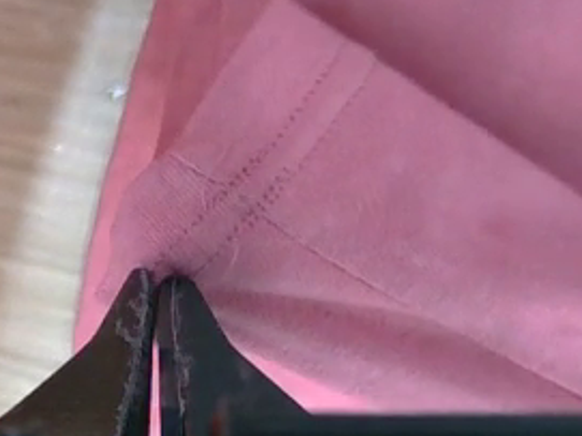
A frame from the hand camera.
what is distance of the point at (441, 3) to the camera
7.4 in.
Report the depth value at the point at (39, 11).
7.9 in.
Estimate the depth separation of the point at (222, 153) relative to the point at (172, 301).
2.1 in.
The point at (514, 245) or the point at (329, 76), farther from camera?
The point at (514, 245).
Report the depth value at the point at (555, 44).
7.5 in.
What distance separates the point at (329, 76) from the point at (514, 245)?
2.8 in.
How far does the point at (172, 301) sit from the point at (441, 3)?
3.8 in.
